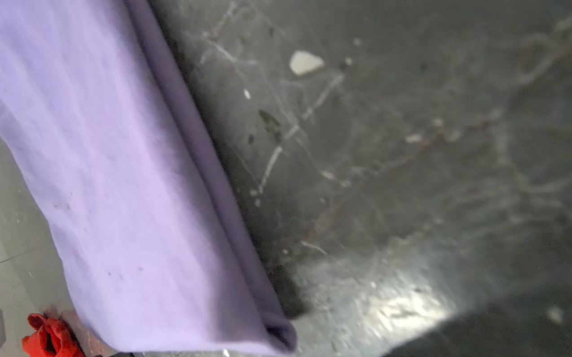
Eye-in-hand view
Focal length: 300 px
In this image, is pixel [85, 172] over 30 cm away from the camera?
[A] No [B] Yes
[A]
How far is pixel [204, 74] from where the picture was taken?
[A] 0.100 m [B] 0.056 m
[A]
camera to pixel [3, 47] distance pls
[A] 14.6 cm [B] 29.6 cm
[A]
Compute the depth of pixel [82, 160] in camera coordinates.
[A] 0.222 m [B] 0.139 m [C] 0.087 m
[B]
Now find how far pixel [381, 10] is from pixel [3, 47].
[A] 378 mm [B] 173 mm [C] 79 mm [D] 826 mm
[B]
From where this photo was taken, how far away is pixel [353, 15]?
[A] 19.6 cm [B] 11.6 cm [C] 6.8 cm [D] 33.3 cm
[C]
